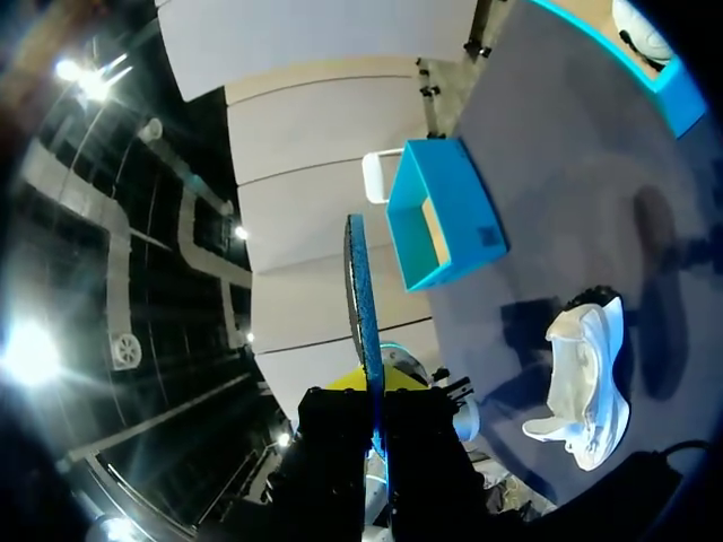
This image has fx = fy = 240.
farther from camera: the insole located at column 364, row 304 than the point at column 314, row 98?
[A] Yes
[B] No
[B] No
